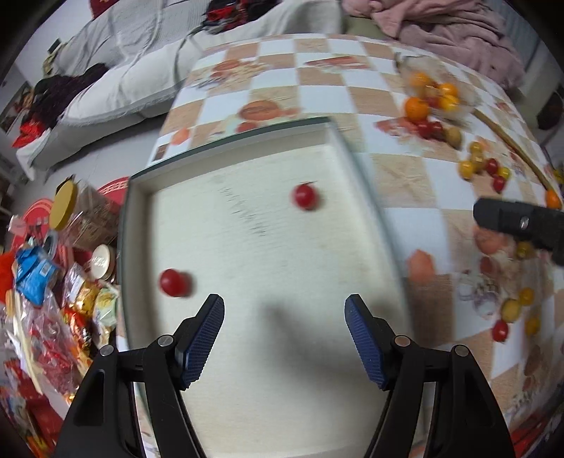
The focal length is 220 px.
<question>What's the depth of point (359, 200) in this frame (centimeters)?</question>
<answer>16.4 centimeters</answer>
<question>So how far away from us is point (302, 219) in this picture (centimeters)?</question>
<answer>17.8 centimeters</answer>
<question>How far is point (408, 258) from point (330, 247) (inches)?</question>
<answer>2.7 inches</answer>
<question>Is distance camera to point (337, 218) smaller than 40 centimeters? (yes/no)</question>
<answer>yes</answer>
